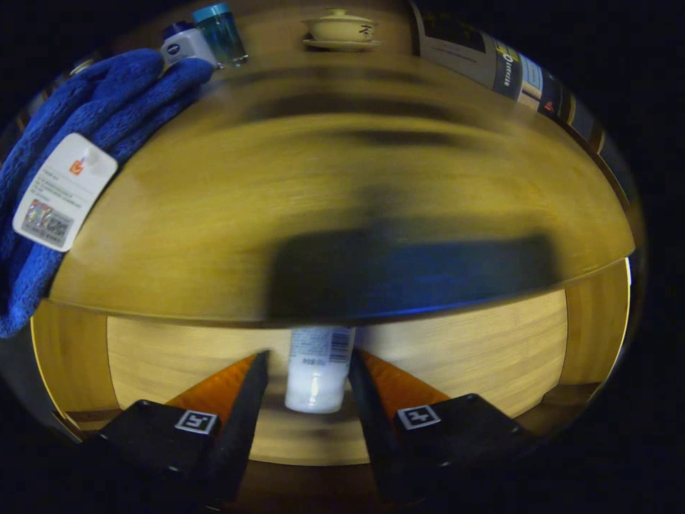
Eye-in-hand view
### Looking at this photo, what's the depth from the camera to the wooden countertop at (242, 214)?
4.9 cm, roughly.

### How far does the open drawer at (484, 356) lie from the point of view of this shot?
Approximately 15.4 cm.

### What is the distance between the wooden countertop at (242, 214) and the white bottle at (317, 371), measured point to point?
roughly 9.4 cm

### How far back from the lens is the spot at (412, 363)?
15.3 cm from the camera.

